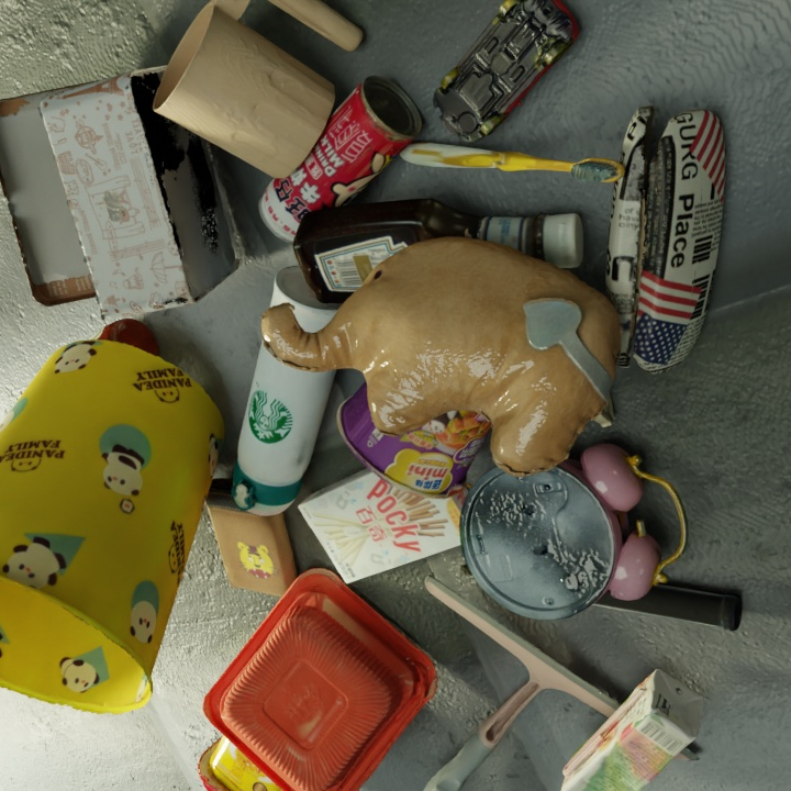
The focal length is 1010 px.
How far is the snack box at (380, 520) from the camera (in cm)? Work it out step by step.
Edge pixels: (320, 545), (458, 496)
Actual size across the line of sight ≈ 12.4 cm
Apparent size = √((458 - 320)² + (545 - 496)²) = 146 px
Distance from the camera = focal length × actual size / apparent size = 1010 × 12.4 / 146 = 85.8 cm
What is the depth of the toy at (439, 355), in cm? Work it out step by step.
Edge pixels: (271, 307), (600, 412)
Actual size across the line of sight ≈ 22.1 cm
Apparent size = √((600 - 271)² + (412 - 307)²) = 345 px
Distance from the camera = focal length × actual size / apparent size = 1010 × 22.1 / 345 = 64.7 cm
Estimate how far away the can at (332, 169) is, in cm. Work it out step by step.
Edge pixels: (269, 230), (407, 93)
Actual size across the line of sight ≈ 14.1 cm
Apparent size = √((407 - 269)² + (230 - 93)²) = 194 px
Distance from the camera = focal length × actual size / apparent size = 1010 × 14.1 / 194 = 73.4 cm
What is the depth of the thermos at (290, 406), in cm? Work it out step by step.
Edge pixels: (301, 270), (246, 511)
Actual size across the line of sight ≈ 20.6 cm
Apparent size = √((301 - 246)² + (511 - 270)²) = 247 px
Distance from the camera = focal length × actual size / apparent size = 1010 × 20.6 / 247 = 84.2 cm
